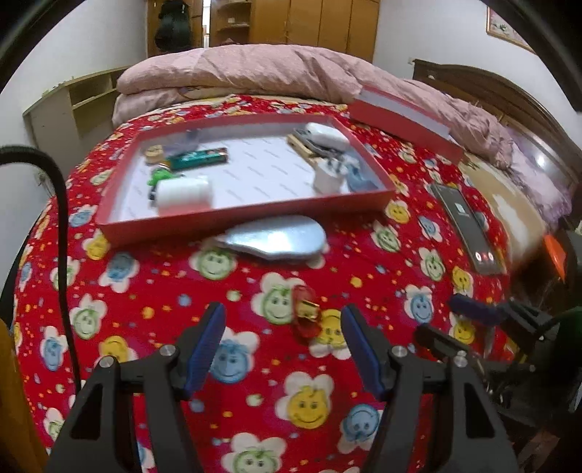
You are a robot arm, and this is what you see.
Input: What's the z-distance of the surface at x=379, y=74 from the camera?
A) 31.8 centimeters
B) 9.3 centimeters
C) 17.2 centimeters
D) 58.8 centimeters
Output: D)
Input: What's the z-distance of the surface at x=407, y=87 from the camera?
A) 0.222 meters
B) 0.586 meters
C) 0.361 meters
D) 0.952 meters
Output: B)
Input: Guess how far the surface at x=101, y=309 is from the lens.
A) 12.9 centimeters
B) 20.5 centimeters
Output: A)
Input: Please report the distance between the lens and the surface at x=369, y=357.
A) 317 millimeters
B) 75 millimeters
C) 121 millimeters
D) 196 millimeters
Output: B)
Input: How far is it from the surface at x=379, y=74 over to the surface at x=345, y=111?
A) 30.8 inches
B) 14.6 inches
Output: B)
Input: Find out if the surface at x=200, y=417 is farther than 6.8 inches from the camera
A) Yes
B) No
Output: B)
